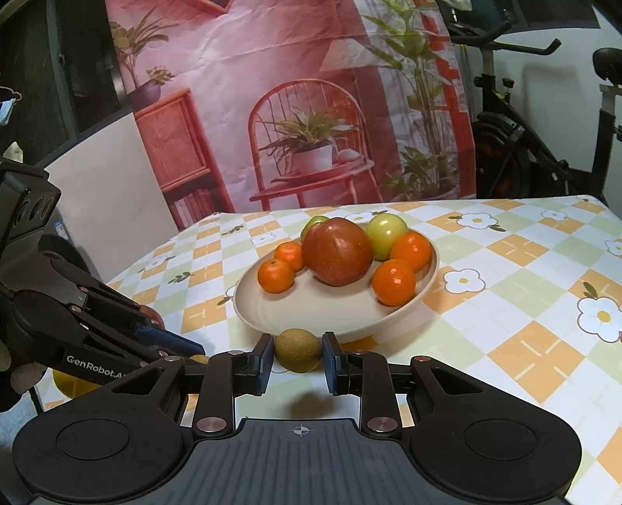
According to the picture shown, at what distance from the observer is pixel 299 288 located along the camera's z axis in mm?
294

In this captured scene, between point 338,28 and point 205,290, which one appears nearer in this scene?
point 205,290

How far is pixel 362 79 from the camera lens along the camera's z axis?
834 millimetres

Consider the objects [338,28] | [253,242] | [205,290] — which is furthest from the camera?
[338,28]

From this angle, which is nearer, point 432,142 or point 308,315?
point 308,315

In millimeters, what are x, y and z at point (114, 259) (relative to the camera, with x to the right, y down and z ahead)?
(-895, -61, 1211)

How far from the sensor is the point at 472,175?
1.058 m

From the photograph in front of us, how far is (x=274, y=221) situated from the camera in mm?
536

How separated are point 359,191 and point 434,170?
346 millimetres

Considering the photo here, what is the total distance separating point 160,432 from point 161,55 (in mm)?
1052

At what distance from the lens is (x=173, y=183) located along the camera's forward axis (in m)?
0.871

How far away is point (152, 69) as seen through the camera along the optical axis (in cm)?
68.5

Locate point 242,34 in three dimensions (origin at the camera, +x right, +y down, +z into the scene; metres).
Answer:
(-0.180, -0.774, 0.697)

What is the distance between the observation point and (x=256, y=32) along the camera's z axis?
700 millimetres

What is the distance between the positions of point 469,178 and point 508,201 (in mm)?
887

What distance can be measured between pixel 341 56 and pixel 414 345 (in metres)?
0.991

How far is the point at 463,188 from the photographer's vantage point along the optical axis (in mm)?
1080

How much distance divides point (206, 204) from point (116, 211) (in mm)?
568

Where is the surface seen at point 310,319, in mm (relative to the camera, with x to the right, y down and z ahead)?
(11, 41, 246)

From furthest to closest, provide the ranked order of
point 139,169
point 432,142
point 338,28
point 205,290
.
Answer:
point 139,169 → point 432,142 → point 338,28 → point 205,290

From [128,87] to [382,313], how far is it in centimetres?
101.2

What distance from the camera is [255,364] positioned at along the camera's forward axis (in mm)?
100

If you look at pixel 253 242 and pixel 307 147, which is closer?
pixel 253 242
